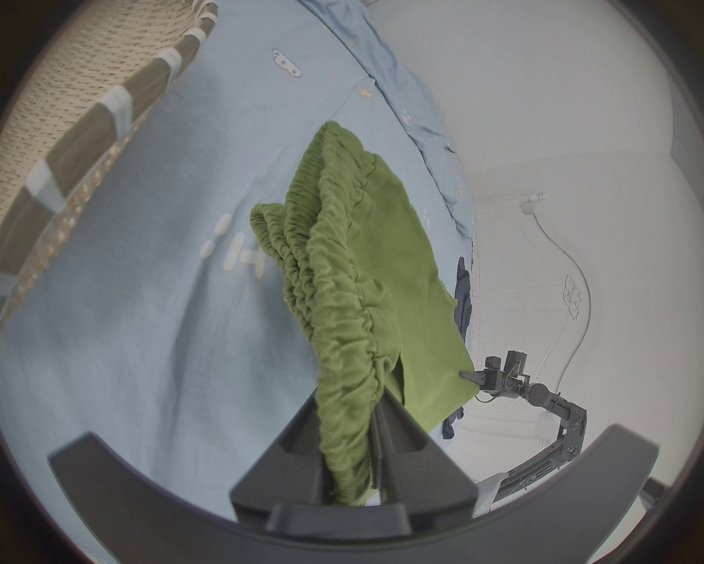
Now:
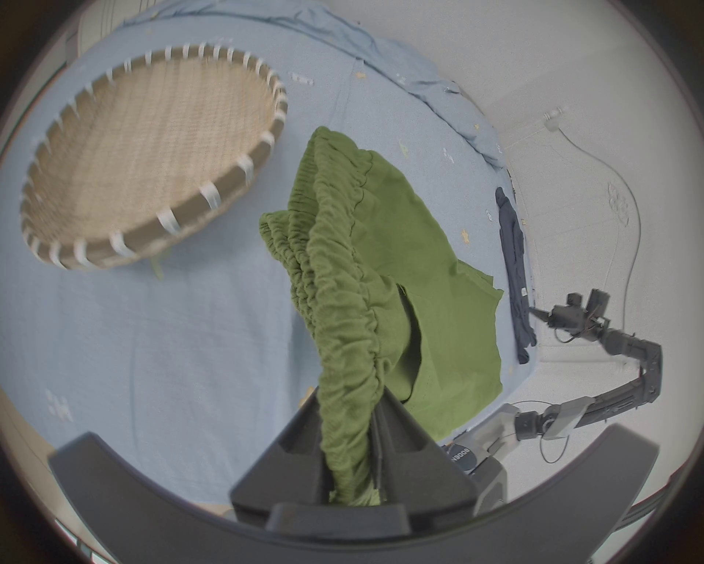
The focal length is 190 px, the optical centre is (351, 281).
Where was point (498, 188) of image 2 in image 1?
[461, 258]
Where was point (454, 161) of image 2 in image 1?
[430, 225]
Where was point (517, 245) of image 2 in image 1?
[464, 320]
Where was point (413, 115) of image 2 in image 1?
[405, 159]
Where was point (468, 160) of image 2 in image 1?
[442, 225]
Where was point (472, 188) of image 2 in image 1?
[438, 258]
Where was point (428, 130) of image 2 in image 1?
[414, 182]
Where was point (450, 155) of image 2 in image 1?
[428, 217]
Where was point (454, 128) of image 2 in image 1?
[439, 187]
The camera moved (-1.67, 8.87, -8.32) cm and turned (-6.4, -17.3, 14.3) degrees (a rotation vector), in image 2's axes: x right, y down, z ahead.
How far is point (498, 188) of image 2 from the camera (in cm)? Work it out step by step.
In image 1: (461, 258)
Lens distortion: too large to triangulate
Estimated depth: about 62.2 cm
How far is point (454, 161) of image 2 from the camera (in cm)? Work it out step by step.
In image 1: (430, 225)
Lens distortion: too large to triangulate
Estimated depth: about 43.7 cm
